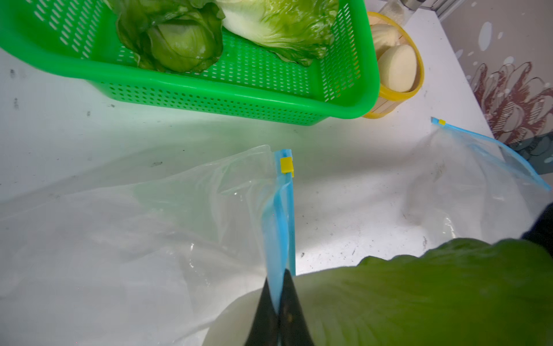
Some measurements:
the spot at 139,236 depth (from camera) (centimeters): 21.1
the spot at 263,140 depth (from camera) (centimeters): 28.8
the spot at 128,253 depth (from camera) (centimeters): 20.4
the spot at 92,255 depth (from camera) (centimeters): 19.5
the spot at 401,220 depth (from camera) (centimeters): 32.7
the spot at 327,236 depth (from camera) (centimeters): 27.9
